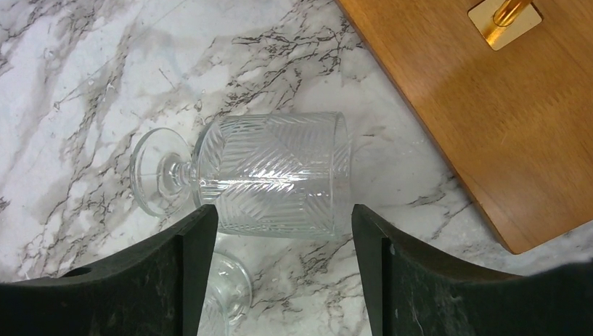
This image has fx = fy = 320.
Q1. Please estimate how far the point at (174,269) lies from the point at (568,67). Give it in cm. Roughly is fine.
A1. 19 centimeters

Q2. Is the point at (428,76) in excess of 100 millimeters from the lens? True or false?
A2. true

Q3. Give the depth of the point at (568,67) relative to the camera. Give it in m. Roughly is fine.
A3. 0.15 meters

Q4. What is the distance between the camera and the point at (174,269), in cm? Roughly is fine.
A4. 10 centimeters

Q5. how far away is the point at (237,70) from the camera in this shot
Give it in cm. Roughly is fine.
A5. 22 centimeters

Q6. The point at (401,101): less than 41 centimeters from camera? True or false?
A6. true

